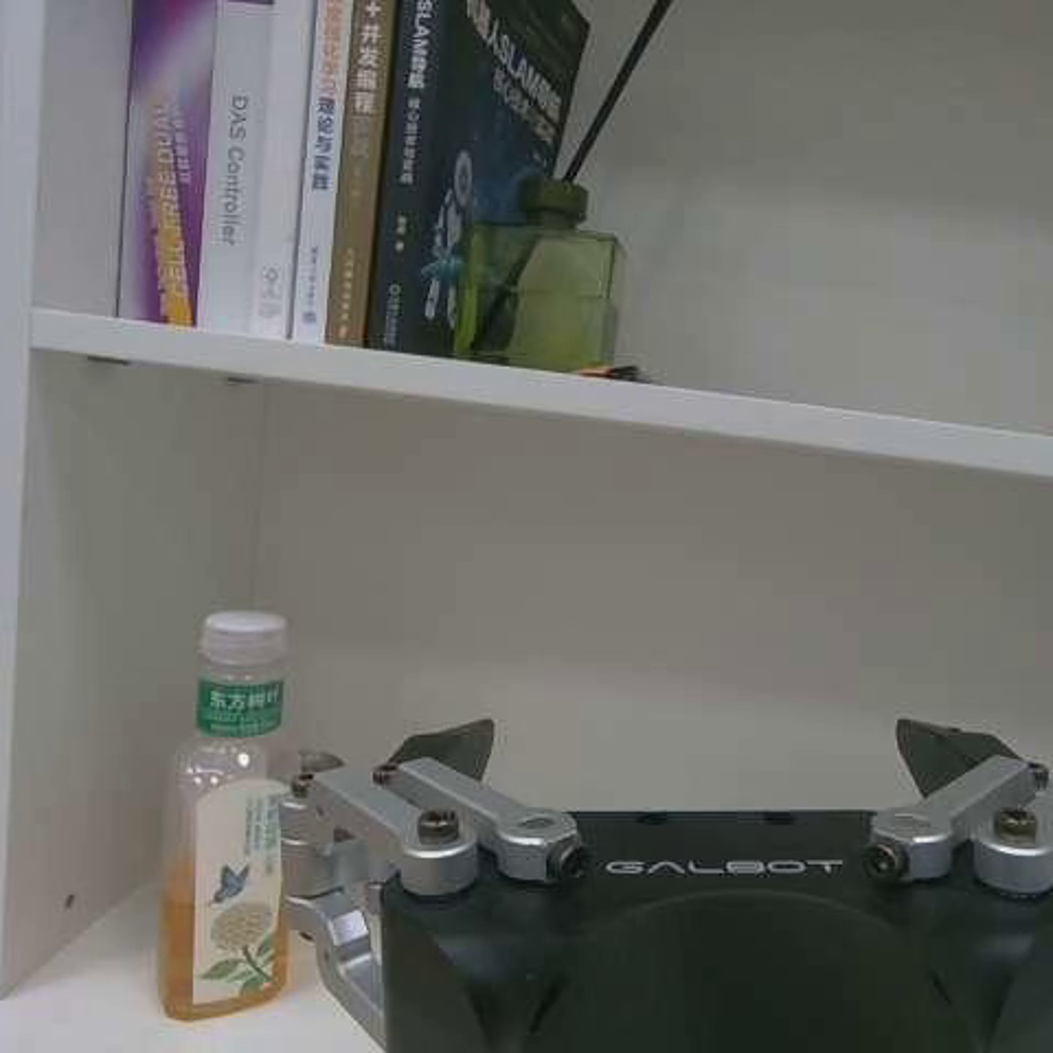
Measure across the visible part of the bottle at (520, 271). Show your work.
True size ≈ 9.4 cm
Opposite edges: (463, 265), (622, 282)
Size in the image = √((622 − 463)² + (282 − 265)²) = 160 px
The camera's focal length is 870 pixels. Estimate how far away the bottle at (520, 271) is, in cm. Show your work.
Depth = focal length × true size / size in the image = 870 × 9.4 / 160 = 51.1 cm
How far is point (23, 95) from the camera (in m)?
0.39
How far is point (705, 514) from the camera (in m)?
0.64
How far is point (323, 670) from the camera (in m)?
0.66
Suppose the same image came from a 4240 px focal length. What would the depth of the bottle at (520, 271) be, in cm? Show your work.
Depth = focal length × true size / size in the image = 4240 × 9.4 / 160 = 249.1 cm
